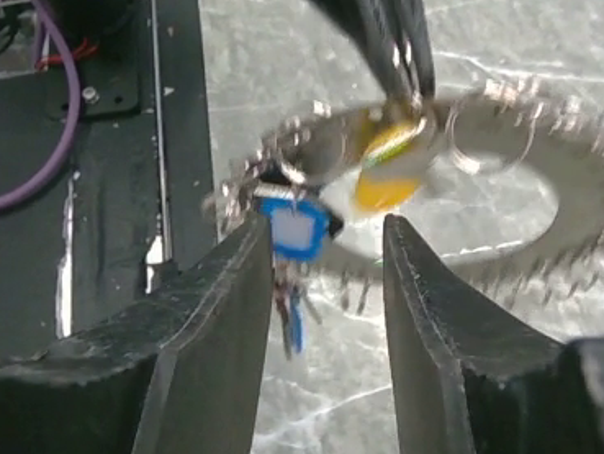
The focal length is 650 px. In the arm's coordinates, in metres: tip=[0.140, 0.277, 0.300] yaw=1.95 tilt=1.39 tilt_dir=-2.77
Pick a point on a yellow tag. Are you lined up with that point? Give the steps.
Yellow tag: at (374, 194)
Going straight down, the gripper lands at: (329, 407)
Offset right in the picture ≈ 0.014 m
Offset up in the picture ≈ 0.025 m
Picture right, in the arm's axes = (cos(yaw), sin(yaw)) = (cos(1.95), sin(1.95)) = (-0.370, 0.929)
Picture up, in the arm's axes = (-sin(yaw), cos(yaw)) = (-0.929, -0.370)
Move = offset right × picture right + offset up × picture up = 0.014 × (-0.370, 0.929) + 0.025 × (-0.929, -0.370) = (-0.028, 0.004) m
Target = tip + move = (0.140, 0.277) + (-0.028, 0.004) = (0.112, 0.281) m
Length of the move = √((-0.028)² + 0.004²) = 0.028 m
Lined up (within 0.02 m)? 0.028 ≥ 0.02, so no
